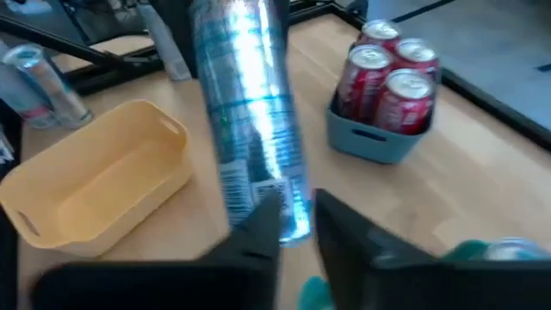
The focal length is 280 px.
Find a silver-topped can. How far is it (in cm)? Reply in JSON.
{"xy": [381, 33], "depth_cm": 41.3}
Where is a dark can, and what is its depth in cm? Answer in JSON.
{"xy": [405, 98], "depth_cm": 32.8}
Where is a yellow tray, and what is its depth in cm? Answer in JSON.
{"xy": [81, 193], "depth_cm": 41.3}
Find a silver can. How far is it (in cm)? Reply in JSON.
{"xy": [238, 37], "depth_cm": 14.3}
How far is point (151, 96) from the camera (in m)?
0.544
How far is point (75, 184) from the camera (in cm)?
40.5
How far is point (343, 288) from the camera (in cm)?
7.6
